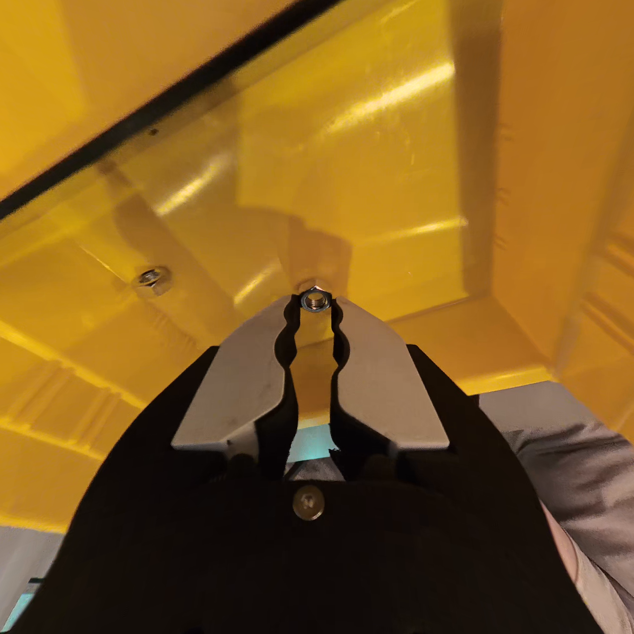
Measured from the camera, the farther of the small silver hex nut seen at [315, 301] and the yellow bin seen at [360, 164] is the small silver hex nut.
Of the point at [32, 417] and the point at [613, 268], the more distant from the viewpoint is the point at [32, 417].
In the depth comparison of the point at [542, 301] and the point at [470, 428], the closer one is the point at [470, 428].
Measured in 3D, the distance from the small silver hex nut seen at [315, 301] to the yellow bin seen at [360, 164] is 0.07 metres.
The point at [139, 397] has a depth from the camera of 0.14 metres.
The point at [152, 245] sits 0.13 metres from the camera.
The point at [250, 260] lies at roughly 0.13 metres from the camera.
